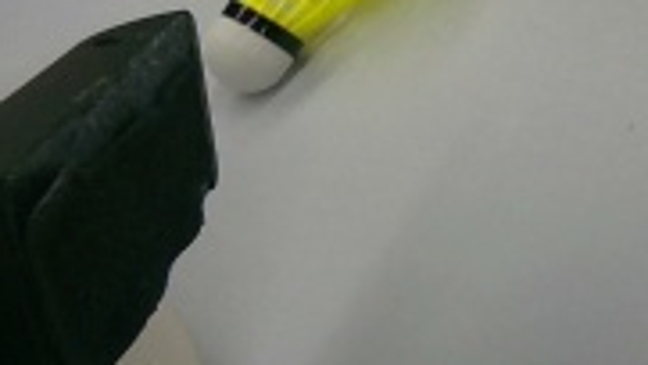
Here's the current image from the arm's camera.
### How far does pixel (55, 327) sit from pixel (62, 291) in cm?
0.3 cm

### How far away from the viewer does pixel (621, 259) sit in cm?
16.5 cm

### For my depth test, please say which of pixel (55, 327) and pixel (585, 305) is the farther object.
pixel (585, 305)

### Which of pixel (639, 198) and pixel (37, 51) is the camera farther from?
pixel (37, 51)

